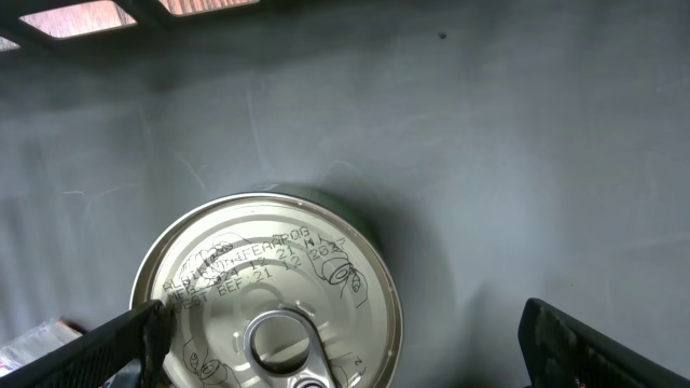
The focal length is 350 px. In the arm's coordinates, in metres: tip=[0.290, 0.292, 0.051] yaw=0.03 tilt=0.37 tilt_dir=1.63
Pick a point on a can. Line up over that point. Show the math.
Can: pixel (262, 252)
Where the gripper would land: (341, 316)
Offset right in the picture ≈ -0.021 m
Offset up in the picture ≈ 0.018 m
Picture right, in the arm's axes = (cos(yaw), sin(yaw)) = (cos(0.03), sin(0.03)) = (1.000, 0.030)
Picture up, in the arm's axes = (-sin(yaw), cos(yaw)) = (-0.030, 1.000)
Move = offset right · picture right + offset up · picture up = -0.021 · (1.000, 0.030) + 0.018 · (-0.030, 1.000) = (-0.022, 0.017) m
Target = tip + move = (0.290, 0.292) + (-0.022, 0.017) = (0.268, 0.309) m
Distance to move = √((-0.022)² + 0.017²) = 0.028 m
Lined up before moving (within 0.02 m)? 0.028 ≥ 0.02, so no
